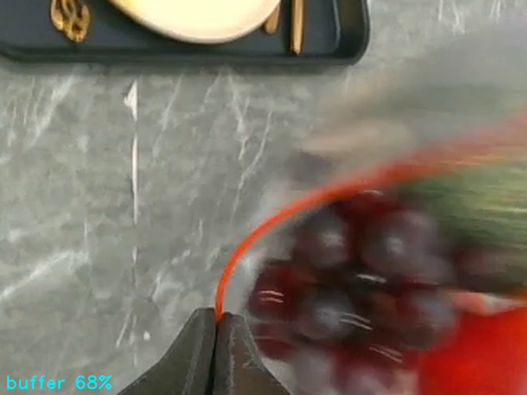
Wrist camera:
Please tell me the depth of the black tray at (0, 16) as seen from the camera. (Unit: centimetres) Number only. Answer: 38.1
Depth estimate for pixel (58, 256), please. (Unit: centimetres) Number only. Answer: 38.9
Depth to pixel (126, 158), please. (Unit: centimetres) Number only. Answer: 42.6
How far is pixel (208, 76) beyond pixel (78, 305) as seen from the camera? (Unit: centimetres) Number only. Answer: 8.3
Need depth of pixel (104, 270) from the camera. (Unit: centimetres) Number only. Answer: 40.7
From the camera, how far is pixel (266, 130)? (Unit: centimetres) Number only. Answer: 50.7
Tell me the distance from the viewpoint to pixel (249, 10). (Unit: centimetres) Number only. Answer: 49.0
